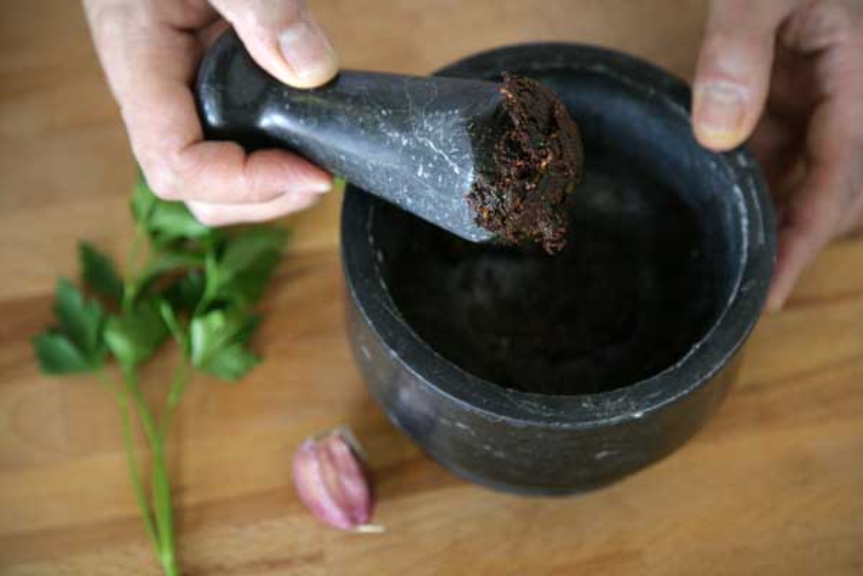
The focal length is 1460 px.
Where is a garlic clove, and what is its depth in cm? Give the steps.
Location: (334, 481)
Endpoints: (314, 437), (355, 530)
Apparent span = sqrt((355 - 314)**2 + (530 - 437)**2) = 102 px
Real span ~ 3.2 cm
Depth = focal length * real span / apparent span = 1460 * 3.2 / 102 = 45.8 cm
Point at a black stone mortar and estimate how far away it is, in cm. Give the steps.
Location: (576, 308)
Endpoints: (416, 438), (748, 153)
Apparent span = sqrt((748 - 416)**2 + (438 - 153)**2) = 438 px
Real span ~ 13.5 cm
Depth = focal length * real span / apparent span = 1460 * 13.5 / 438 = 45.0 cm
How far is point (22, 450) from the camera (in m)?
0.480
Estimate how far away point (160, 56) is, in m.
0.448
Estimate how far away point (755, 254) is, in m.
0.422
